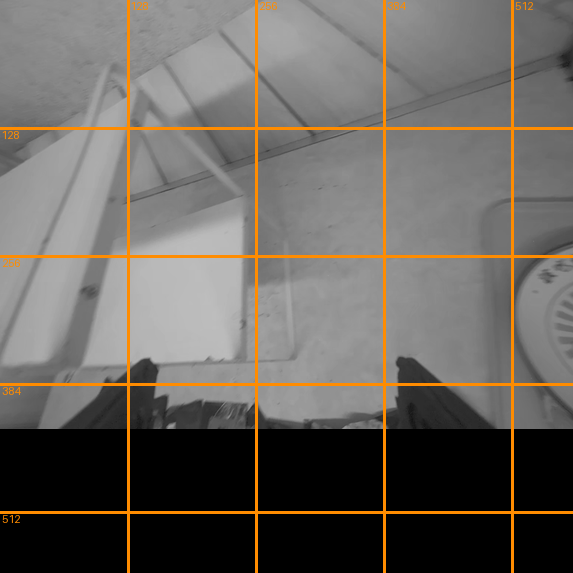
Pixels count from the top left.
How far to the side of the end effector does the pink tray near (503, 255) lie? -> 29.3 centimetres to the right.
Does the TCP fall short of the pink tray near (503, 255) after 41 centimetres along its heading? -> No.
